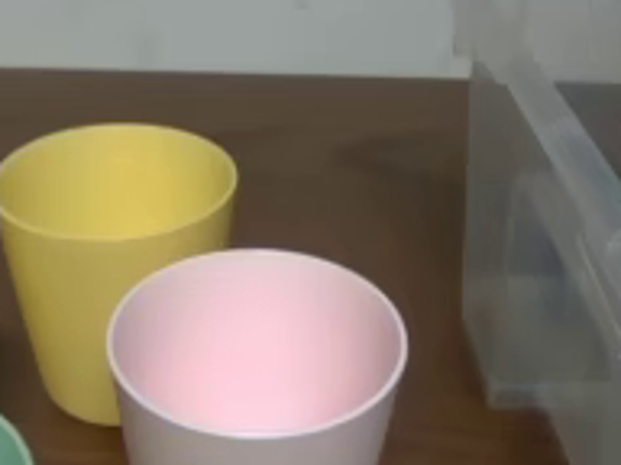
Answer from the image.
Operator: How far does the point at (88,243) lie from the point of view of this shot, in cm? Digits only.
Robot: 29.8
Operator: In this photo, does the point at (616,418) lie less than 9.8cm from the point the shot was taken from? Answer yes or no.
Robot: No
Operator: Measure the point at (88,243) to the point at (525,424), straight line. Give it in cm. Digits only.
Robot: 16.5
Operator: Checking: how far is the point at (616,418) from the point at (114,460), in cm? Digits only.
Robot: 16.9
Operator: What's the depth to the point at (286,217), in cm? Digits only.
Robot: 47.2
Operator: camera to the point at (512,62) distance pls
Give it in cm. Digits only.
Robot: 30.0
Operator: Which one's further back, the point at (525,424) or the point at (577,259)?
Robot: point at (525,424)
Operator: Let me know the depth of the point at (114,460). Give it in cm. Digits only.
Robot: 34.0
